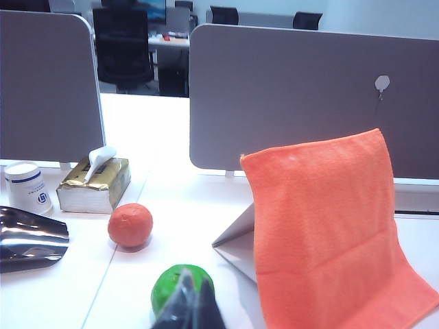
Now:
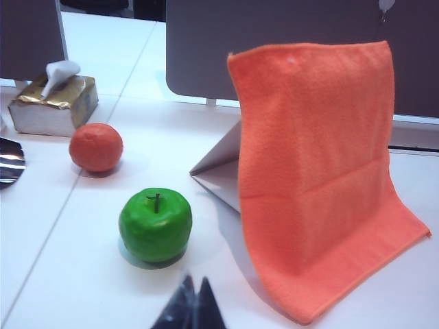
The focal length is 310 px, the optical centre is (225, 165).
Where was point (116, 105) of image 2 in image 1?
[146, 181]
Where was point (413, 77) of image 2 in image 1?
[417, 145]
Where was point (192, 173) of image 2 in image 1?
[214, 245]
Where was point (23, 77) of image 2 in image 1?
[67, 159]
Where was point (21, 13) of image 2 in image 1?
[69, 109]
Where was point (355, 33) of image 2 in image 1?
[357, 111]
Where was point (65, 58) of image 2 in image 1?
[104, 143]
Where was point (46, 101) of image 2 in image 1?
[88, 184]
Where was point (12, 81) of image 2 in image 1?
[57, 163]
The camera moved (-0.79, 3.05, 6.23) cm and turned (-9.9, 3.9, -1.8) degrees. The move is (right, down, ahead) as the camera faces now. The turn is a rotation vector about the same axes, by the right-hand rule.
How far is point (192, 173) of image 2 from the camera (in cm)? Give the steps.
Match in image 1: (214, 245)
Lens distortion: small
Without the rotation = (214, 245) rotated by (9.9, -3.9, 1.8) degrees = (192, 189)
Parallax in y = 189 - 173 = 16 px
Pixels from centre = 189 - 165 = 24 px
Depth = (focal length * move down - pixels from centre * move ahead) / parallax = (310 * 3.05 - 24 * 6.23) / 16 = (945.5 - 149.52) / 16 = 795.98 / 16 = 49.7 cm
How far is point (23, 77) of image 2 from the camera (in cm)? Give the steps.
Match in image 1: (67, 159)
Lens distortion: small
Without the rotation = (67, 159) rotated by (9.9, -3.9, 1.8) degrees = (37, 98)
Parallax in y = 98 - 77 = 21 px
Pixels from centre = 98 - 165 = -67 px
Depth = (focal length * move down - pixels from centre * move ahead) / parallax = (310 * 3.05 - (-67) * 6.23) / 21 = (945.5 - (-417.41)) / 21 = 1362.91 / 21 = 64.9 cm
